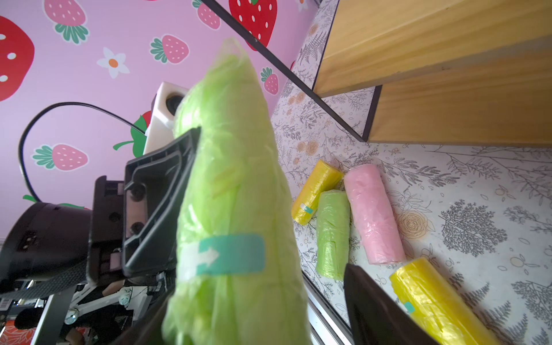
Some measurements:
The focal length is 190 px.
Operator: Determine whether the gripper lies to the right or left of the pink roll at column 371, row 206 in image coordinates.
Robot: left
Operator: To avoid the yellow plastic roll at column 325, row 177, does the gripper go right or left?
Robot: left
Operator: Is your hand currently to the left of the green roll at column 334, row 207? Write 1 for yes and 0 for no.
Robot: 1
